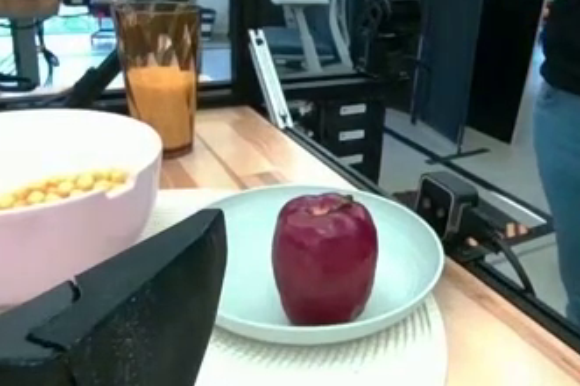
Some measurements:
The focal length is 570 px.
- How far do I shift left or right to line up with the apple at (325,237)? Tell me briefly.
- For the apple at (325,237): 2.8 cm to the left.
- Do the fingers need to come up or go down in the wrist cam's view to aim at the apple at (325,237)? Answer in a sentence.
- Nudge it down.
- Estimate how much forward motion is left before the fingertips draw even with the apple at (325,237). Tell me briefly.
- 18.9 cm along the approach axis.
